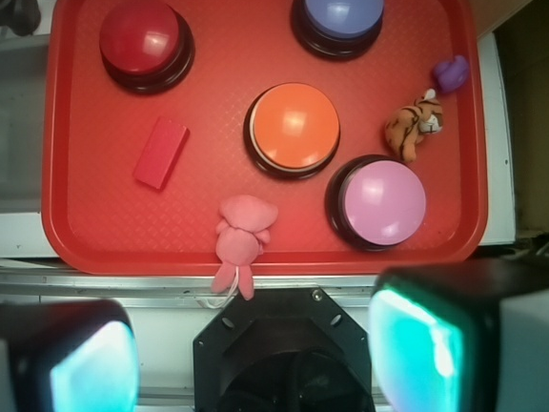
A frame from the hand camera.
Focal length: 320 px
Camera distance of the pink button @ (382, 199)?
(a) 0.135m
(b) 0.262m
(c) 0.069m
b
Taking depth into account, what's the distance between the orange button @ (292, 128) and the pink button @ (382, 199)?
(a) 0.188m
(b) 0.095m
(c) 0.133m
b
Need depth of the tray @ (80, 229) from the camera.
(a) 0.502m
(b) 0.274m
b
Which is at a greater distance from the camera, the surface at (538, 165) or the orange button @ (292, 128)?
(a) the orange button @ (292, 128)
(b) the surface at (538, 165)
b
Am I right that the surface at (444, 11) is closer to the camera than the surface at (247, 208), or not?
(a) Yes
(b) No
b
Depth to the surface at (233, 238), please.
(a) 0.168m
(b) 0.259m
b
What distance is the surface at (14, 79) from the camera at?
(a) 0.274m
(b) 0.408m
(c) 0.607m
a
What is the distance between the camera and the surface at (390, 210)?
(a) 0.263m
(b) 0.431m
a
